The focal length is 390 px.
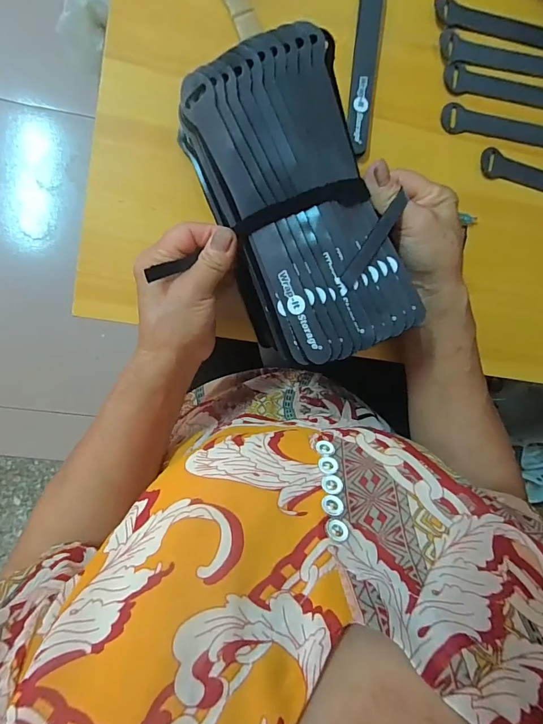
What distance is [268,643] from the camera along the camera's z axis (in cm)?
16.3

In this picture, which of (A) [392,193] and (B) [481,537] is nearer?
(B) [481,537]

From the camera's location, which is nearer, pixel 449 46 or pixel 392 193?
pixel 392 193

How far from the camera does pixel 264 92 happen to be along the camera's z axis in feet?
0.80

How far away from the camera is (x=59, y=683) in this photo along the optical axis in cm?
15.7

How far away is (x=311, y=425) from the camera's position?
276 mm

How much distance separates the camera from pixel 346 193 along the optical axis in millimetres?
260

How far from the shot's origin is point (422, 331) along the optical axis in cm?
32.3

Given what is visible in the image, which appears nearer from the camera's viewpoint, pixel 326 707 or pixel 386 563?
pixel 326 707

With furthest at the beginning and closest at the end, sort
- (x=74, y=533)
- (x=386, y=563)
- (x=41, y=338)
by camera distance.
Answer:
(x=41, y=338) → (x=74, y=533) → (x=386, y=563)

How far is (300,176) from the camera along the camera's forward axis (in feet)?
0.83

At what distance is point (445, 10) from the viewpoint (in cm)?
36.0

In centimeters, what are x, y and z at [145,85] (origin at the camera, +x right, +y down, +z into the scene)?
(-10.6, -23.2, 33.1)

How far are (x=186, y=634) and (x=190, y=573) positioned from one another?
2.5cm

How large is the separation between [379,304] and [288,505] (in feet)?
0.46

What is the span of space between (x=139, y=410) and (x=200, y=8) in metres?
0.34

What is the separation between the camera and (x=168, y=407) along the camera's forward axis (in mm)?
301

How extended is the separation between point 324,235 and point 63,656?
10.10 inches

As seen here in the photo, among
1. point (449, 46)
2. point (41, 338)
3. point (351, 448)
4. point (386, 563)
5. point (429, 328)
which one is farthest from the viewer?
point (41, 338)

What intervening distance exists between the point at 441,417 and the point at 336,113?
0.816 feet

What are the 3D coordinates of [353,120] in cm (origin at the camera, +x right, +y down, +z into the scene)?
(7.4, -21.6, 35.3)

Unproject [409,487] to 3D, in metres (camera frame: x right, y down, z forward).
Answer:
(0.079, 0.072, 0.226)

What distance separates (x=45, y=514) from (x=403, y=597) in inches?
9.82
